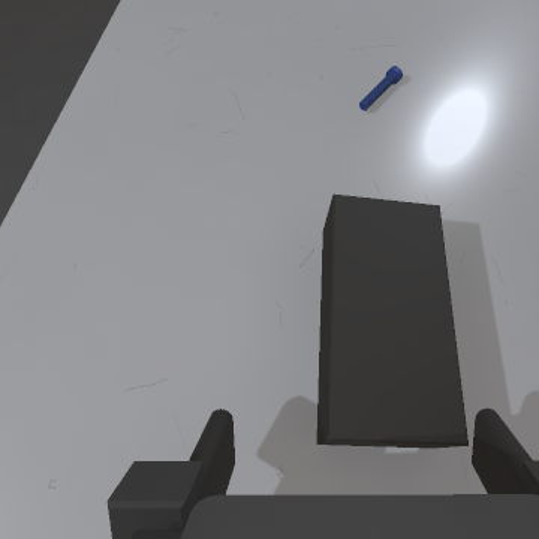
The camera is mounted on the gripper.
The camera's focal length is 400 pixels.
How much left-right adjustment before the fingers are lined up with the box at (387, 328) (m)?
right 0.013 m
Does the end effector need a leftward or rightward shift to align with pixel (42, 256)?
left
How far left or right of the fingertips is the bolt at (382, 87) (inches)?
right 1.0 in
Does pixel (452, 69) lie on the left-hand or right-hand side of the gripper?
right
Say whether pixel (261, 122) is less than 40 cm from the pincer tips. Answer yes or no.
yes
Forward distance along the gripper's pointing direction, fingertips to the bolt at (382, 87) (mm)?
134 mm
